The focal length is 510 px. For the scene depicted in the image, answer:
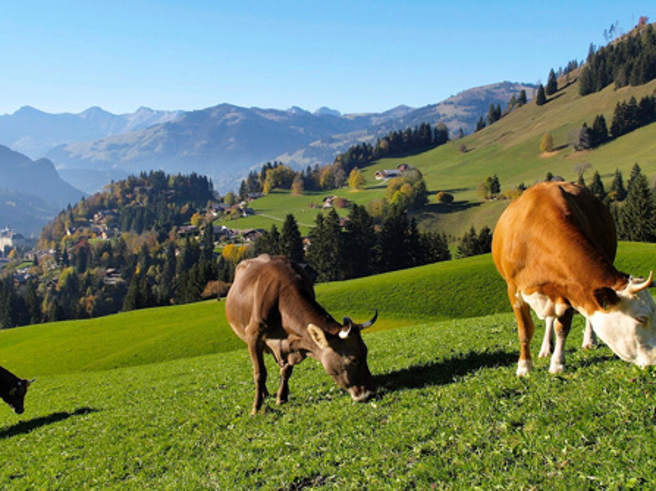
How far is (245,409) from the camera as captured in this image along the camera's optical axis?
13.9 meters

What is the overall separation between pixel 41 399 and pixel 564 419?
91.6 feet

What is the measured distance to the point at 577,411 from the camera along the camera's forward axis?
8.36 m

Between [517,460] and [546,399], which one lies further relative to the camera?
[546,399]

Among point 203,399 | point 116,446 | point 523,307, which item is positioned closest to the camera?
point 523,307

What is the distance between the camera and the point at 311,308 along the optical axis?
39.1ft

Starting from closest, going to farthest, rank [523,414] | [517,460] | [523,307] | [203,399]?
[517,460] < [523,414] < [523,307] < [203,399]

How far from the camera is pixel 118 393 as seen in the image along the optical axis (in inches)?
971

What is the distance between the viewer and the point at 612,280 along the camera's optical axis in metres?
8.80

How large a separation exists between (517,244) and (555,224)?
859 millimetres

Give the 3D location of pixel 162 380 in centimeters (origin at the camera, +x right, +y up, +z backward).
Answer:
(-931, -758, -2763)

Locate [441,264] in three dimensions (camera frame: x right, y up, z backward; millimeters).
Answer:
(14853, -2563, -68931)

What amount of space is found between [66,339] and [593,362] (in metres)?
60.2

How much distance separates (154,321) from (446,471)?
60458mm

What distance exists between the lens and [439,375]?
41.7 feet

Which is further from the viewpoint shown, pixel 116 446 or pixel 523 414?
pixel 116 446

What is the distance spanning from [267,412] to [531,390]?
6.32m

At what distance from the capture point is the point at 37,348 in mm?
55122

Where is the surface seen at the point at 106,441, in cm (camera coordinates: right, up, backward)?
(-639, -567, -1407)

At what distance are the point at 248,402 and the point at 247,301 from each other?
353 centimetres

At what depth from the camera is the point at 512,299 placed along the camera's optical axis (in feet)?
36.5

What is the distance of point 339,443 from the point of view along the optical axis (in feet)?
31.4

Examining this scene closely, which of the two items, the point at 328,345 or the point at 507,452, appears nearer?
the point at 507,452
